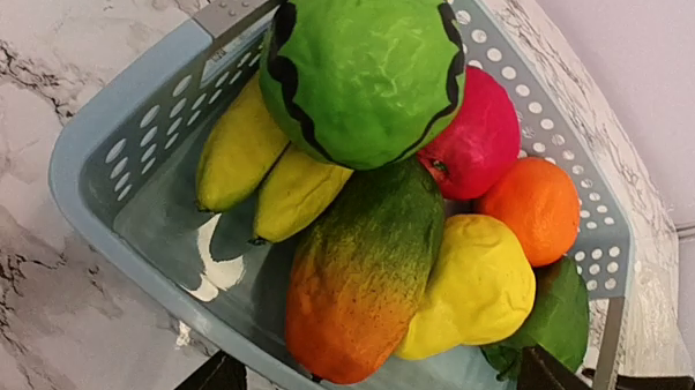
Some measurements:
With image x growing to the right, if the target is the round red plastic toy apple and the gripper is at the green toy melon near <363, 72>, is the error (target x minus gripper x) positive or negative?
positive
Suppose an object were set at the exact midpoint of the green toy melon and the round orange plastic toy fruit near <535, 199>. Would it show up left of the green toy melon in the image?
no
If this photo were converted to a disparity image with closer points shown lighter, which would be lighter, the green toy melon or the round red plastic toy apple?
the green toy melon
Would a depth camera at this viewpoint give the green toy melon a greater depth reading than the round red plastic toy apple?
no
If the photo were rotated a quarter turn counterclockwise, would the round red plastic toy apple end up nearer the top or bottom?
top
